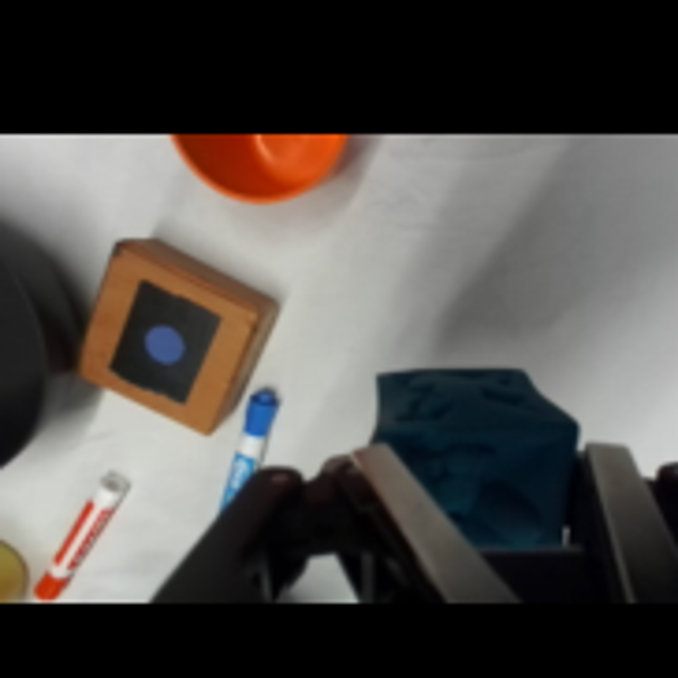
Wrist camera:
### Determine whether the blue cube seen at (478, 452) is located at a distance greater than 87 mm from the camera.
Yes

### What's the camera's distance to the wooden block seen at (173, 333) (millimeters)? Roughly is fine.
263 mm

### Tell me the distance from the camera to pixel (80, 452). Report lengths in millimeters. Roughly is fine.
328 mm

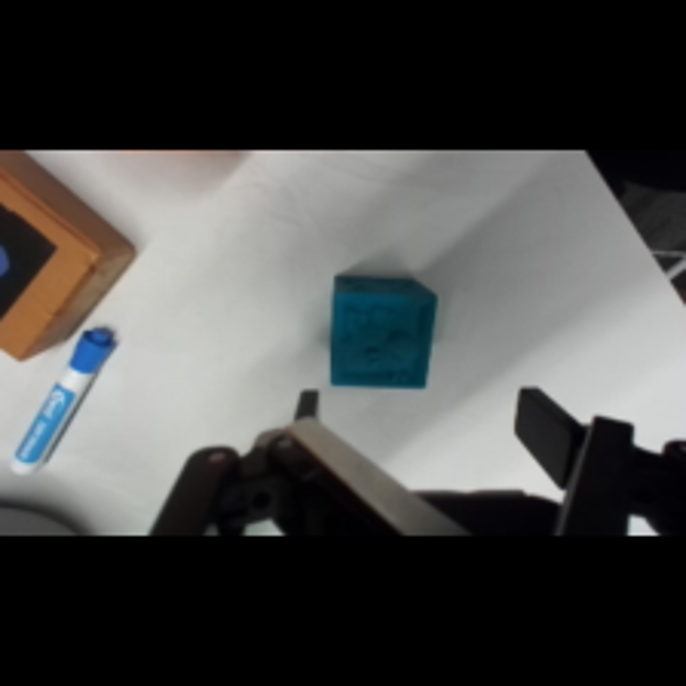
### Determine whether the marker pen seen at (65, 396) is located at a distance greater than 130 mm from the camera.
Yes

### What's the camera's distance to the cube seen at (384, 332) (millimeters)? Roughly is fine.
200 mm

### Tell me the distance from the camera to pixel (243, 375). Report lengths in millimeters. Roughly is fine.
259 mm

